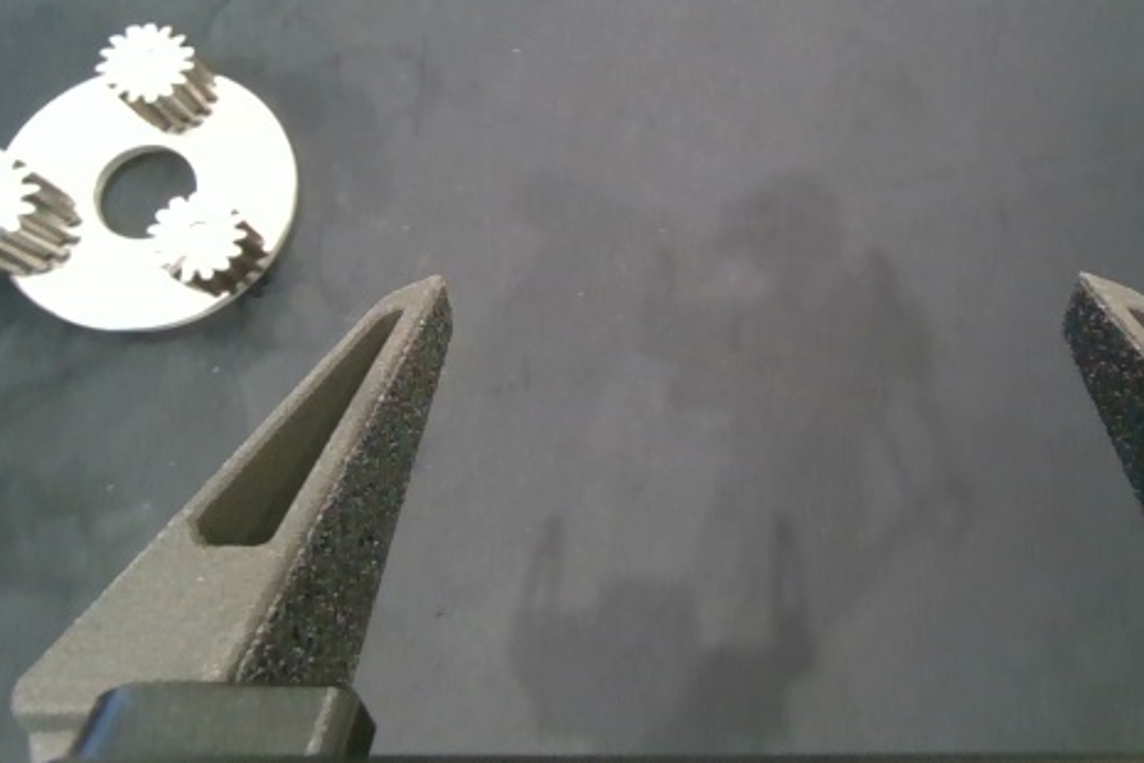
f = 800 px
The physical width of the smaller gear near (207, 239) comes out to 4.6 cm.
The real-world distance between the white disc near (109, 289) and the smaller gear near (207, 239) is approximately 6.2 cm.
